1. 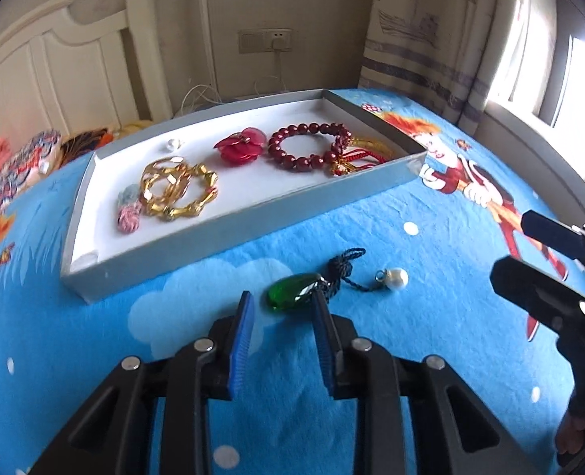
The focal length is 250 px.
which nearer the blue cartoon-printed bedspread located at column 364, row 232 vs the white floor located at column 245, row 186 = the blue cartoon-printed bedspread
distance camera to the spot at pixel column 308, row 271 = 0.142 m
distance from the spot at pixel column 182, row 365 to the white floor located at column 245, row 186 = 0.147 m
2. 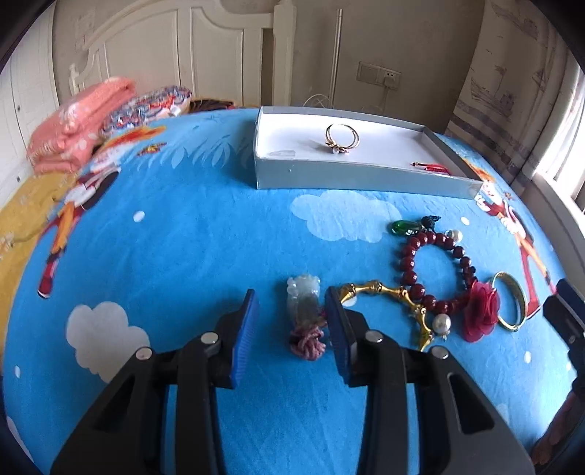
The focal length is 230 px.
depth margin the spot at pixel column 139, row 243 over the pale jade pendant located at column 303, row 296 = 0.029 m
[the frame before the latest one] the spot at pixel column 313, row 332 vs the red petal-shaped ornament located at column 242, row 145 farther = the red petal-shaped ornament located at column 242, row 145
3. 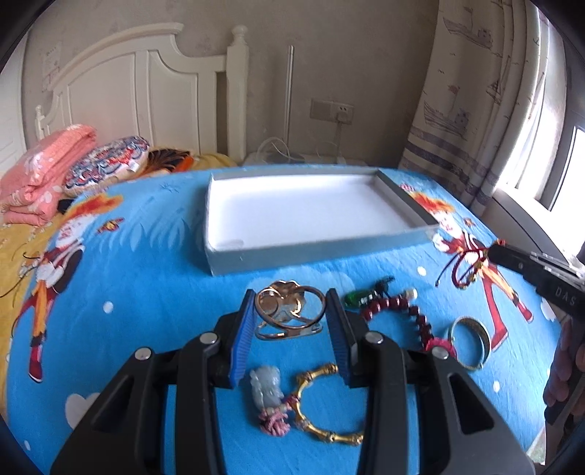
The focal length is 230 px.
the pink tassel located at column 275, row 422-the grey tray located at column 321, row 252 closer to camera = the pink tassel
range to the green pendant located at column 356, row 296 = 0.195 m
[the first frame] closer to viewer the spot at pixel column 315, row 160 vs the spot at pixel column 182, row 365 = the spot at pixel column 182, row 365
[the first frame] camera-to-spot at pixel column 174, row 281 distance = 0.134 m
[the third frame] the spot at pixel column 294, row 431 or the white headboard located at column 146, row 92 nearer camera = the spot at pixel column 294, row 431
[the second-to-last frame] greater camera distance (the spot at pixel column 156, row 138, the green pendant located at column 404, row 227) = the spot at pixel column 156, row 138
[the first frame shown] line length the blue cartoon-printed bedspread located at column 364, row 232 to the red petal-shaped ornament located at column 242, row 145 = 0.119 m
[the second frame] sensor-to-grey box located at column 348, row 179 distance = 0.201 m
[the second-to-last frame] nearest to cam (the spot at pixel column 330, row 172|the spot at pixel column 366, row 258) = the spot at pixel column 366, row 258
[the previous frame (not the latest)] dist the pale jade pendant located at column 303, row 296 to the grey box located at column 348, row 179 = 0.125 m
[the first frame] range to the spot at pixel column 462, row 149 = 0.265 m
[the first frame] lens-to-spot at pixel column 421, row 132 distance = 0.282 m
